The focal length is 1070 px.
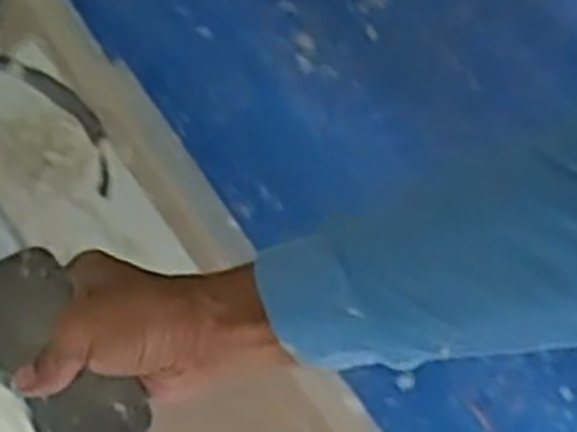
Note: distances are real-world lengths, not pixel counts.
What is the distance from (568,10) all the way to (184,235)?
0.592m

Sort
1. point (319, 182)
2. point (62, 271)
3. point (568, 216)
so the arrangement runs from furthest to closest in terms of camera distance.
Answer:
1. point (319, 182)
2. point (62, 271)
3. point (568, 216)

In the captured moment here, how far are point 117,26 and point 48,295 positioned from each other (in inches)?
35.84

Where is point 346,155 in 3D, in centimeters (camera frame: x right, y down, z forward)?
(7.5, -7.8, 137.8)

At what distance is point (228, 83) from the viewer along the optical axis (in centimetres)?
140.1

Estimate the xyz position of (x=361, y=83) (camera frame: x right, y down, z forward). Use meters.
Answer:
(0.095, -0.173, 1.407)

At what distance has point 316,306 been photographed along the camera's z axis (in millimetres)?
498

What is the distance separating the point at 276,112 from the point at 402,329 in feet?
3.033

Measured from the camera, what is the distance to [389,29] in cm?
143.6

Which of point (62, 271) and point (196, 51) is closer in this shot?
point (62, 271)

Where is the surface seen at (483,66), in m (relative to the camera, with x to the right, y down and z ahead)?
(0.258, -0.198, 1.420)

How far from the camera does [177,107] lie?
1399mm

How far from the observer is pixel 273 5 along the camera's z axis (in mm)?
1446

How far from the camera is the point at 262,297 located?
516mm

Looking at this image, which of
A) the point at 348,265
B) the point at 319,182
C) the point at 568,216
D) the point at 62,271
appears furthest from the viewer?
the point at 319,182

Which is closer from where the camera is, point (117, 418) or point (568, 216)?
point (568, 216)

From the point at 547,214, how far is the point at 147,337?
201 mm

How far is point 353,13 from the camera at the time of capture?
1.443 meters

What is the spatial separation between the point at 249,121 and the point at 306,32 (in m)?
0.153

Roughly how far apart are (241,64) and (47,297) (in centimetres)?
88.4

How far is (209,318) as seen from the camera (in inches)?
20.48

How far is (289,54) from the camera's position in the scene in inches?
56.00

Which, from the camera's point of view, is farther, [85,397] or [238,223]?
[238,223]
